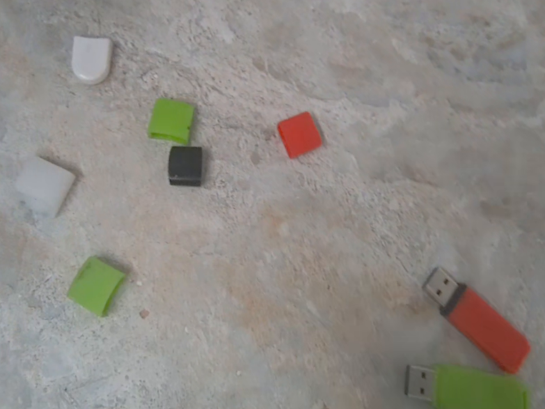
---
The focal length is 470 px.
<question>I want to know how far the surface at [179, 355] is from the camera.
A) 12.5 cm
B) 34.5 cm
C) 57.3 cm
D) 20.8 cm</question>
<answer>D</answer>
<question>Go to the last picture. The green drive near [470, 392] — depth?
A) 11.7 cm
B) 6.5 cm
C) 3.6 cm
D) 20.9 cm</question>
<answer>D</answer>
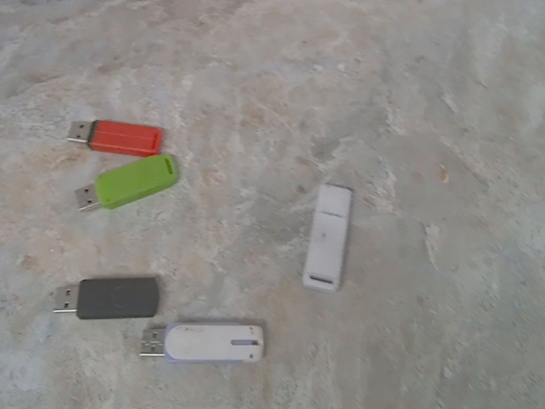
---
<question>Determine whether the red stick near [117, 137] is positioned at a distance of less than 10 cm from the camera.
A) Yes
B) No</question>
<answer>B</answer>
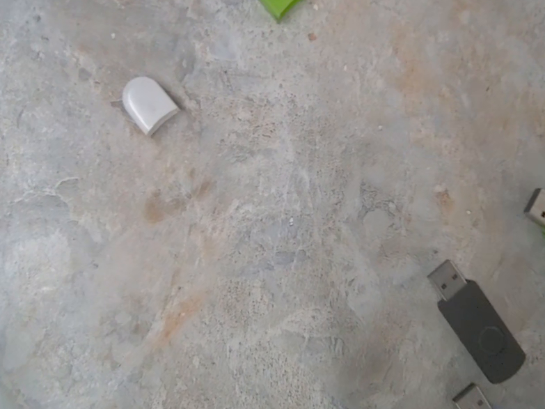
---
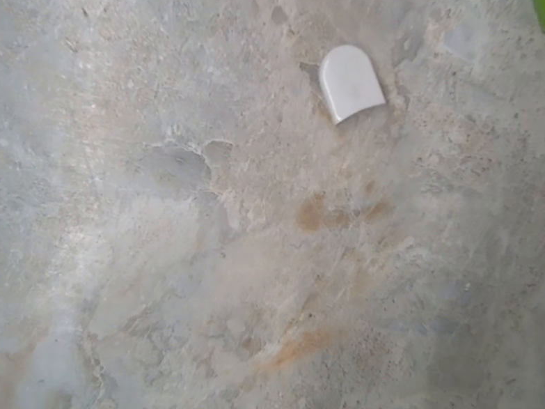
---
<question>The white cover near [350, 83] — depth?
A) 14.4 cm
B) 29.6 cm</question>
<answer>A</answer>
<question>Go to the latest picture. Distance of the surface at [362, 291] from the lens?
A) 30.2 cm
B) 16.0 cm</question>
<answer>B</answer>
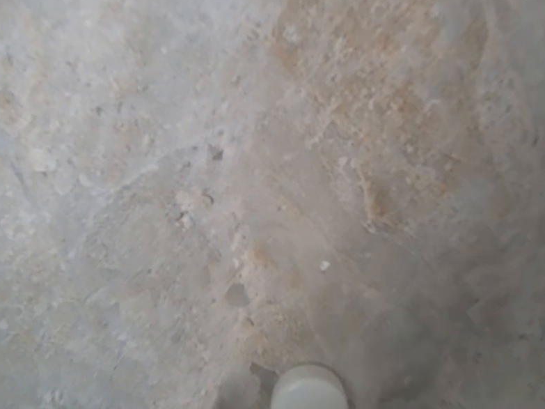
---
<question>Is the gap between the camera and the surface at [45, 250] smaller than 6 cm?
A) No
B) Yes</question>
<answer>A</answer>
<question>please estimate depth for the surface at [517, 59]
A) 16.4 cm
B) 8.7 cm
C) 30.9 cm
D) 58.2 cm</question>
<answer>B</answer>
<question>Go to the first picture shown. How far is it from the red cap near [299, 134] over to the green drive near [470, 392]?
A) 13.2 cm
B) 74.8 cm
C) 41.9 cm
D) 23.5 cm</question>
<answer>A</answer>
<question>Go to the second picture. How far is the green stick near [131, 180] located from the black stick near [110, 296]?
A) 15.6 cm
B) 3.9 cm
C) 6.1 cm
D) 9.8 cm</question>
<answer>C</answer>
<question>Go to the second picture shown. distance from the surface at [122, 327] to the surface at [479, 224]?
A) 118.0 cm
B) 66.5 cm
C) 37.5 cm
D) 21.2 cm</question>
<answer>D</answer>
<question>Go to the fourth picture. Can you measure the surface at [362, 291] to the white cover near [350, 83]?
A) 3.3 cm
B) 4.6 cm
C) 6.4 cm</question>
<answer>C</answer>
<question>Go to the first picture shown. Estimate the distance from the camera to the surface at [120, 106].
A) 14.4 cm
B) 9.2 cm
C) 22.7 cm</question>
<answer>C</answer>
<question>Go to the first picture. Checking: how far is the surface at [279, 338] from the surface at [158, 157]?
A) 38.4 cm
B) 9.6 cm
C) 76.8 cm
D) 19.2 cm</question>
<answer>B</answer>
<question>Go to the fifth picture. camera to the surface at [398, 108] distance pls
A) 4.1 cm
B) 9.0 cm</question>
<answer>B</answer>
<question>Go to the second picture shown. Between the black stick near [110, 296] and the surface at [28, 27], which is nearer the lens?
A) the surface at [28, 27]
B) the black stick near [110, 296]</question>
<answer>B</answer>
